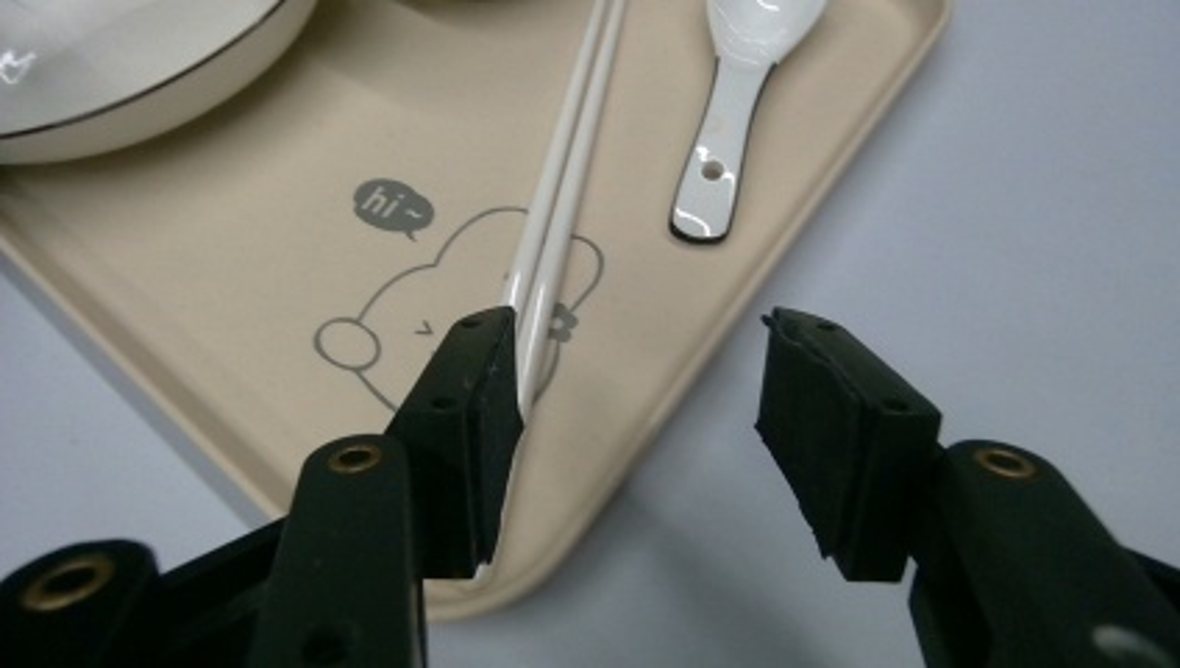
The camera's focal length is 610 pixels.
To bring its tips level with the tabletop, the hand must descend 1.6 in.
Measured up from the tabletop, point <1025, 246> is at 0.0 in.
